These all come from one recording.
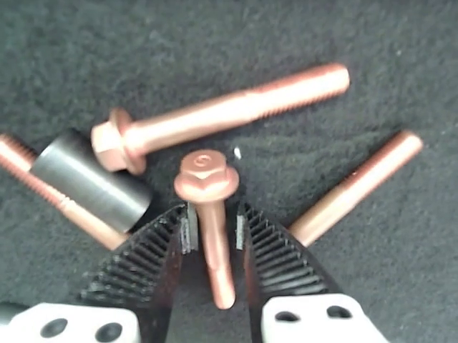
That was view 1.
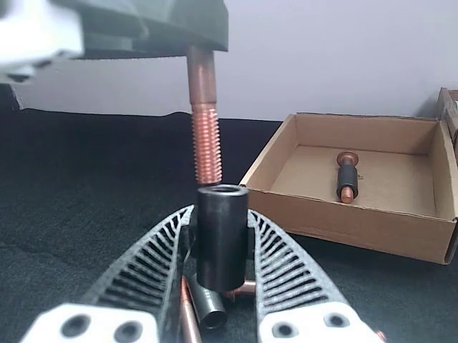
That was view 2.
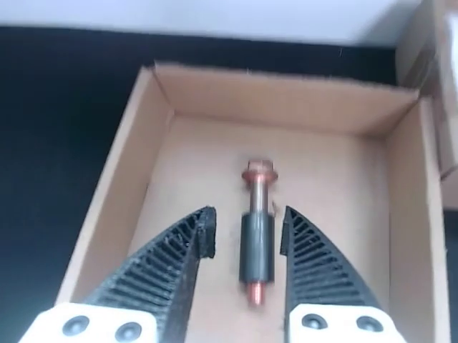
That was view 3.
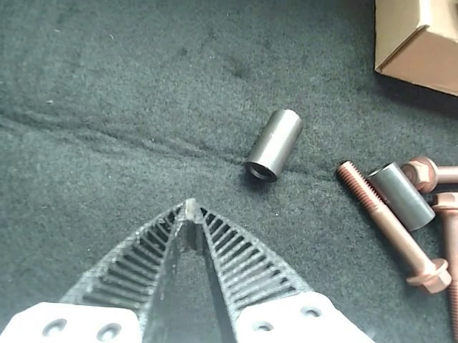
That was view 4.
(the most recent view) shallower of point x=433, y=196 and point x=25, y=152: point x=25, y=152
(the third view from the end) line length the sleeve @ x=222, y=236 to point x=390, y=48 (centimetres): 37
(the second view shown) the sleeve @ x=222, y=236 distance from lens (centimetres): 12
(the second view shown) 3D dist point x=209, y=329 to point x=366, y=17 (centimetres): 37
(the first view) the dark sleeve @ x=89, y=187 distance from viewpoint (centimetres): 10
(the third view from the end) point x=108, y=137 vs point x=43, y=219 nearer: point x=43, y=219
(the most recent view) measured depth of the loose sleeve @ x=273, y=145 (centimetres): 15
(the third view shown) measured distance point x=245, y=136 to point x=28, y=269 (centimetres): 16
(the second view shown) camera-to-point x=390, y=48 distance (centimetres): 38
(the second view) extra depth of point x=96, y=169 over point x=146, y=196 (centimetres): 8
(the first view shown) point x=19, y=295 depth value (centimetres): 14
